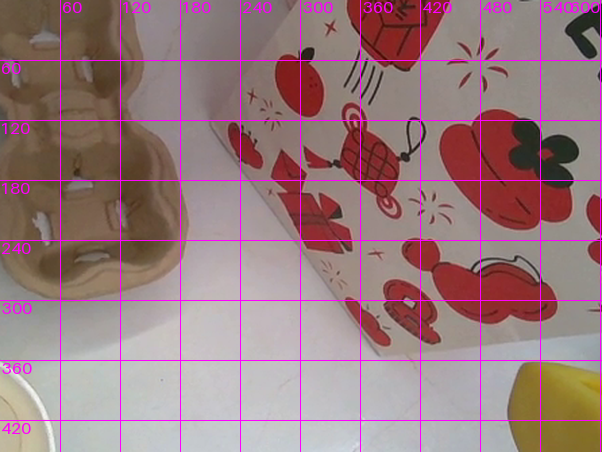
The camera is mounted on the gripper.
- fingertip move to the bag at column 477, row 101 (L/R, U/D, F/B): right: 10 centimetres, then up: 1 centimetre, then forward: 15 centimetres
